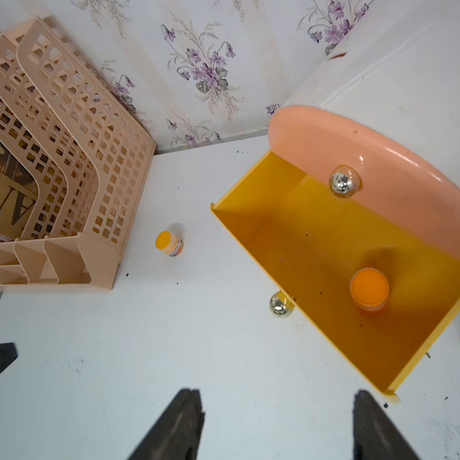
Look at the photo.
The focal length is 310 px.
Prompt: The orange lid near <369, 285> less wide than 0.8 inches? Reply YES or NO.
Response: NO.

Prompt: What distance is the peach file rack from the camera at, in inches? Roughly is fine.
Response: 20 inches.

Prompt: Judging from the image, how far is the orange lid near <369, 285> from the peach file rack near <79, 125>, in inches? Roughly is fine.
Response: 20 inches.

